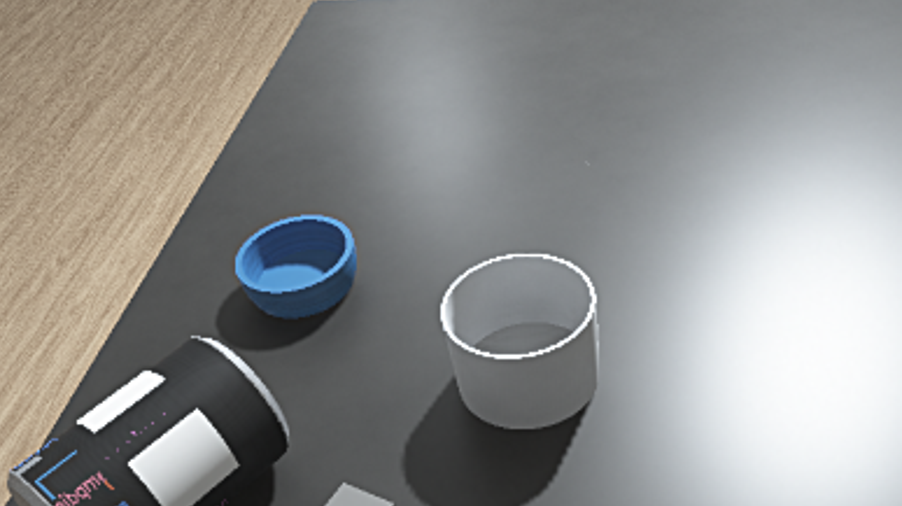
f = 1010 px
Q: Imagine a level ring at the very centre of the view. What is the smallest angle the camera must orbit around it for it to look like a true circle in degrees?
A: 52 degrees
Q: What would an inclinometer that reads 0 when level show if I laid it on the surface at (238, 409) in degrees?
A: 53 degrees
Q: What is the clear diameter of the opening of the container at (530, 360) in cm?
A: 7.4 centimetres
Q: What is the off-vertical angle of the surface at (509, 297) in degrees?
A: 1 degree
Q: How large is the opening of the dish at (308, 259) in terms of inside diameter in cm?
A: 6.4 centimetres
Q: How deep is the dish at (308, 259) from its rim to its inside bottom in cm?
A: 2.1 centimetres
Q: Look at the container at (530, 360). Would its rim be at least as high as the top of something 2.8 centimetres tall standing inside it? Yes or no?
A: yes
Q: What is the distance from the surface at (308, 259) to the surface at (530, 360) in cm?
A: 21.2 centimetres
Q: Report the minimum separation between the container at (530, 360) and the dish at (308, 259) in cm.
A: 9.3 centimetres
